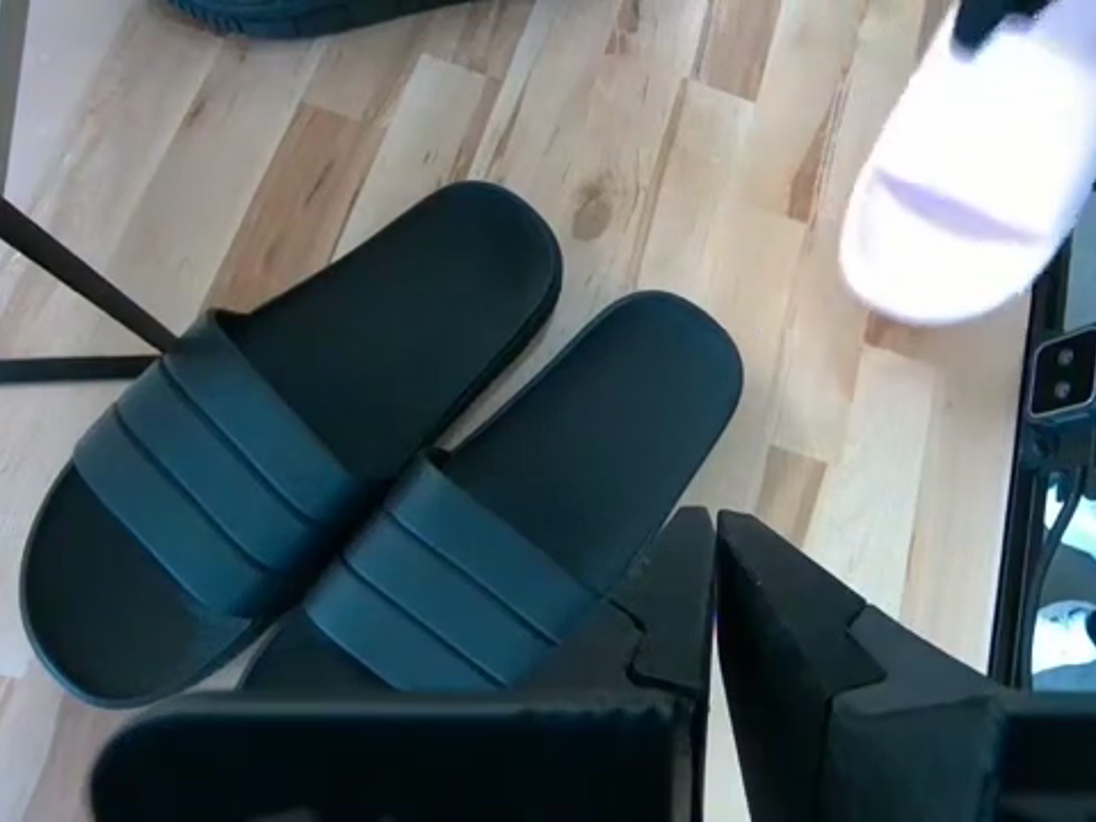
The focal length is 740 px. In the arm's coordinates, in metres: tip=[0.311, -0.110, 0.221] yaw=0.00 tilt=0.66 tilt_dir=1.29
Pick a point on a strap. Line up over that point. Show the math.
Strap: at (448, 601)
Spot straight below the gripper: (575, 602)
Error right in the image ≈ -0.051 m
Error up in the image ≈ -0.002 m
Image right, in the arm's axes = (cos(yaw), sin(yaw)) = (cos(0.00), sin(0.00)) = (1.000, 0.000)
Image up, in the arm's axes = (-sin(yaw), cos(yaw)) = (0.000, 1.000)
Move = error right × image right + error up × image up = -0.051 × (1.000, 0.000) + (-0.002) × (0.000, 1.000) = (-0.051, -0.002) m
Goal = tip + move = (0.311, -0.110) + (-0.051, -0.002) = (0.260, -0.112) m
Length of the move = √((-0.051)² + (-0.002)²) = 0.051 m
Lined up to begin with (within 0.02 m)? 0.051 ≥ 0.02, so no
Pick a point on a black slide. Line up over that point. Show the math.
Black slide: at (245, 455)
Spot straight below the gripper: (575, 602)
Error right in the image ≈ -0.124 m
Error up in the image ≈ 0.047 m
Image right, in the arm's axes = (cos(yaw), sin(yaw)) = (cos(0.00), sin(0.00)) = (1.000, 0.000)
Image up, in the arm's axes = (-sin(yaw), cos(yaw)) = (0.000, 1.000)
Move = error right × image right + error up × image up = -0.124 × (1.000, 0.000) + 0.047 × (0.000, 1.000) = (-0.124, 0.047) m
Goal = tip + move = (0.311, -0.110) + (-0.124, 0.047) = (0.187, -0.063) m
Length of the move = √((-0.124)² + 0.047²) = 0.133 m
Lined up to begin with (within 0.02 m)? 0.133 ≥ 0.02, so no
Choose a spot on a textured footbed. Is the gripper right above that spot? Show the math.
Textured footbed: at (382, 343)
Spot straight below the gripper: (575, 602)
Error right in the image ≈ -0.087 m
Error up in the image ≈ 0.102 m
Image right, in the arm's axes = (cos(yaw), sin(yaw)) = (cos(0.00), sin(0.00)) = (1.000, 0.000)
Image up, in the arm's axes = (-sin(yaw), cos(yaw)) = (0.000, 1.000)
Move = error right × image right + error up × image up = -0.087 × (1.000, 0.000) + 0.102 × (0.000, 1.000) = (-0.087, 0.102) m
Goal = tip + move = (0.311, -0.110) + (-0.087, 0.102) = (0.224, -0.008) m
Length of the move = √((-0.087)² + 0.102²) = 0.134 m
Lined up (within 0.02 m)? 0.134 ≥ 0.02, so no
